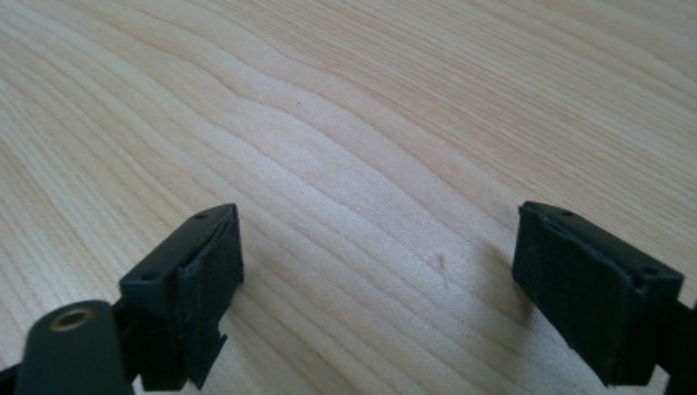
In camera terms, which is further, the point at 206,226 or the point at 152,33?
the point at 152,33

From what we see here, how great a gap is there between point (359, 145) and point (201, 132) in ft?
0.183

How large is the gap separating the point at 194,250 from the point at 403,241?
0.061m

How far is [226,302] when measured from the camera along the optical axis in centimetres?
7.9

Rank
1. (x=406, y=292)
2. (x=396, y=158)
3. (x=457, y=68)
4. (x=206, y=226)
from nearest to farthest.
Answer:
(x=206, y=226)
(x=406, y=292)
(x=396, y=158)
(x=457, y=68)

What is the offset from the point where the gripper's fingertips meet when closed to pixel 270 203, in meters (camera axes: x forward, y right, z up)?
(0.000, -0.033, 0.007)

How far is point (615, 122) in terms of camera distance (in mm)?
131

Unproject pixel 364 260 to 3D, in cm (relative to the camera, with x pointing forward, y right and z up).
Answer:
(10.4, 0.5, -1.8)

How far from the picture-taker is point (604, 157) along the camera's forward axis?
123 millimetres

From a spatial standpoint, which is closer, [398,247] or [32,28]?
[398,247]

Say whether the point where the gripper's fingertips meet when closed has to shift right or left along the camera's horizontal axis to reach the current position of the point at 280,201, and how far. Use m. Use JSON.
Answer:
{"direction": "left", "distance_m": 0.030}

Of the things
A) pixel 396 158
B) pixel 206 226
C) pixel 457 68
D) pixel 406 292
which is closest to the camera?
pixel 206 226

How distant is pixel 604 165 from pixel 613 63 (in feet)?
0.182

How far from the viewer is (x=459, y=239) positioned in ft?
0.353

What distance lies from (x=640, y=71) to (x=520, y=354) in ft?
0.423

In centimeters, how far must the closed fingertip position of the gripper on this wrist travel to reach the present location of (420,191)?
1.8

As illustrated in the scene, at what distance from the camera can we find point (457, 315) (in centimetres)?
9.7

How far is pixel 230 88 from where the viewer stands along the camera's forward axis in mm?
136

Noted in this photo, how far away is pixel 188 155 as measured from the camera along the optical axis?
0.397 feet

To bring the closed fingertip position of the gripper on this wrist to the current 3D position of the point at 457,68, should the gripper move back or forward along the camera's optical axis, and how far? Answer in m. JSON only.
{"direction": "forward", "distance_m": 0.031}

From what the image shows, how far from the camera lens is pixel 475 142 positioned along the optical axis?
12.5cm

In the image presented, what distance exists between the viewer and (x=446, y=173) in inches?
4.67

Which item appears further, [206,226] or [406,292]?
[406,292]

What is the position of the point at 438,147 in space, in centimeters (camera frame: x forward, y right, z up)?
(12.4, 3.2, 1.8)

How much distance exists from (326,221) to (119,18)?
0.135 metres

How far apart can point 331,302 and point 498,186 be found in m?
0.066

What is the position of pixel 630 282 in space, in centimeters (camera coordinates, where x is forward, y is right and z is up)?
(5.8, 4.7, -1.4)
